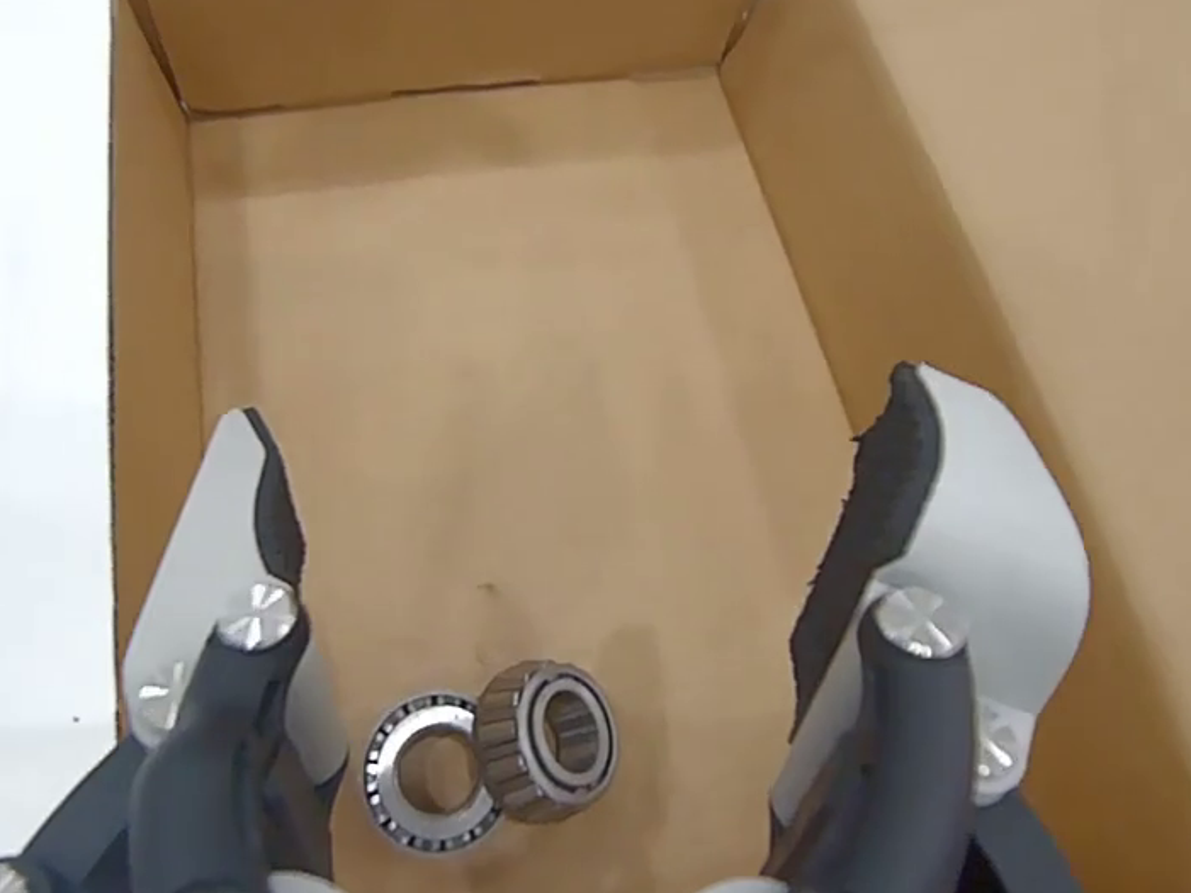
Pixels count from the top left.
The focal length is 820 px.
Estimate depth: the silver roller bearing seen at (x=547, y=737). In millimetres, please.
190mm
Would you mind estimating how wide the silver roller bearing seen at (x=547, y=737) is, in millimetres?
34mm
